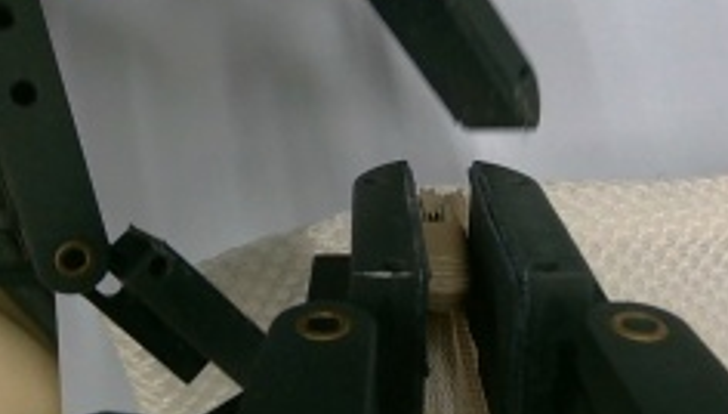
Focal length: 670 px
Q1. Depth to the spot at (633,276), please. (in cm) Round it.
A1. 16 cm

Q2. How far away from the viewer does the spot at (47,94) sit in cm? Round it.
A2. 10 cm

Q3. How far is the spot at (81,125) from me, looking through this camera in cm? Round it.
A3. 19 cm

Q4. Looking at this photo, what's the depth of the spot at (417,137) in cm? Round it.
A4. 18 cm

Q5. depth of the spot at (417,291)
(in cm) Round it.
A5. 7 cm

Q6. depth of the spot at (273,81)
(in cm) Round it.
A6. 19 cm

